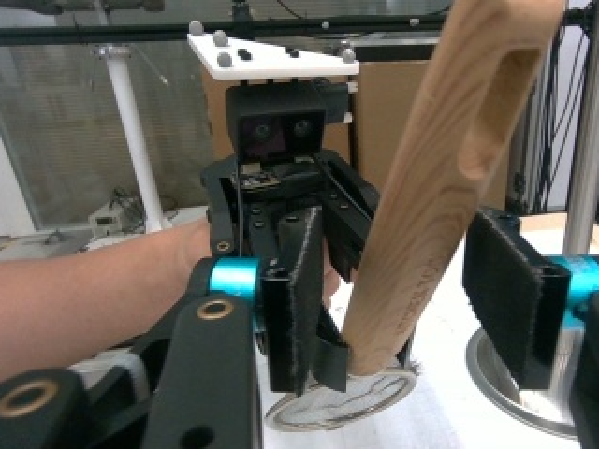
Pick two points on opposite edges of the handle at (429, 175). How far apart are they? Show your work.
Physical size ≈ 1.8 cm
Edges: (395, 161), (481, 197)
Size in the image = sqrt((481 - 395)^2 + (197 - 161)^2) = 93 px
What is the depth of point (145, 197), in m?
2.054
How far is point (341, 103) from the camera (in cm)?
20.1
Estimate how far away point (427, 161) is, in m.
0.073
